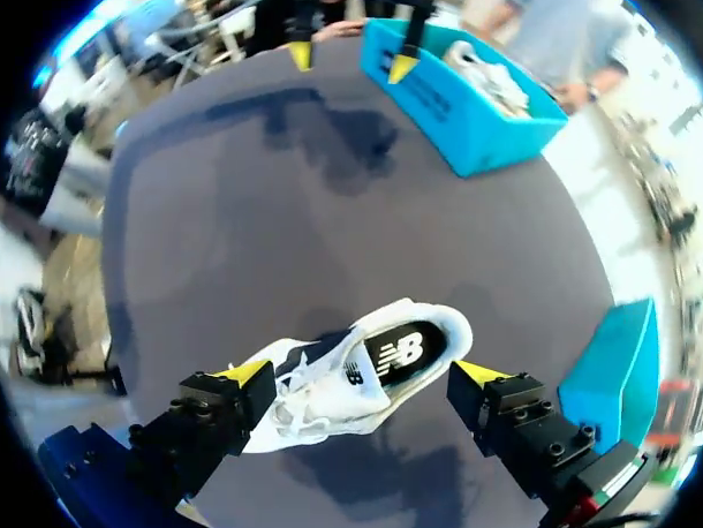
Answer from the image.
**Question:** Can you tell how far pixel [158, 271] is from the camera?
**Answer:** 0.274 m

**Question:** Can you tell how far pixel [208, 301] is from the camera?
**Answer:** 0.271 m

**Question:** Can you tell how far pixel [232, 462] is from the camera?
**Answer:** 0.210 m

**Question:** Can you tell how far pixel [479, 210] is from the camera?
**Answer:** 0.341 m

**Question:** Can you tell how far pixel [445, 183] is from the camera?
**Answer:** 0.348 m

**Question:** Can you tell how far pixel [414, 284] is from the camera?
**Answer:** 0.298 m

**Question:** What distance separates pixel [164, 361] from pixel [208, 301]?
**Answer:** 0.117 m

